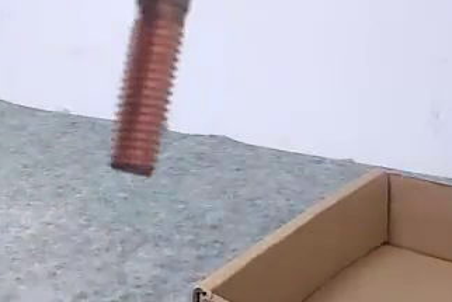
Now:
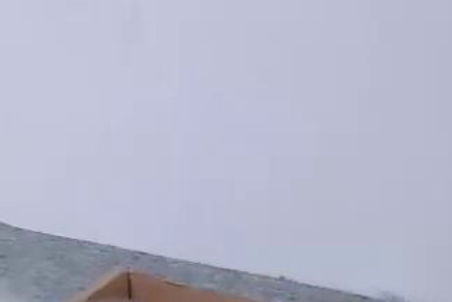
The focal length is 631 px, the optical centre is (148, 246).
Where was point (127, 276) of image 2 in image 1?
[386, 176]
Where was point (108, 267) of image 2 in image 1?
[351, 177]
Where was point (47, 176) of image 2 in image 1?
[283, 90]
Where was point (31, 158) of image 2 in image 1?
[268, 72]
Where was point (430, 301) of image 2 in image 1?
out of view
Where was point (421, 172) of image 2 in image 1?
out of view
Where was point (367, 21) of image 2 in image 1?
out of view
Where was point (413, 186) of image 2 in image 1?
out of view
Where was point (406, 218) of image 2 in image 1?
out of view
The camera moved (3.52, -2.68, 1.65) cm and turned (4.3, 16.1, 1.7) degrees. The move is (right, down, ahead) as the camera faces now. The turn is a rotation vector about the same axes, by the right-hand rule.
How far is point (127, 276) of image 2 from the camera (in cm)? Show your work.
Same point in image 1: (386, 176)
Lens distortion: small
Corrected for the turn = (386, 176) rotated by (-4.3, -16.1, -1.7) degrees = (196, 223)
Shift in x = 196 - 127 = 69 px
Pixels from centre = 196 - 148 = 48 px
Depth = (focal length * move right - pixels from centre * move ahead) / shift = (631 * 3.52 - 48 * 1.65) / 69 = (2221.12 - 79.2) / 69 = 2141.92 / 69 = 31.0 cm
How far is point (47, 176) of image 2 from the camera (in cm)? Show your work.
Same point in image 1: (283, 90)
Lens distortion: small
Corrected for the turn = (283, 90) rotated by (-4.3, -16.1, -1.7) degrees = (99, 141)
Shift in x = 99 - 47 = 52 px
Pixels from centre = 99 - 148 = -49 px
Depth = (focal length * move right - pixels from centre * move ahead) / shift = (631 * 3.52 - (-49) * 1.65) / 52 = (2221.12 - (-80.85)) / 52 = 2301.97 / 52 = 44.3 cm
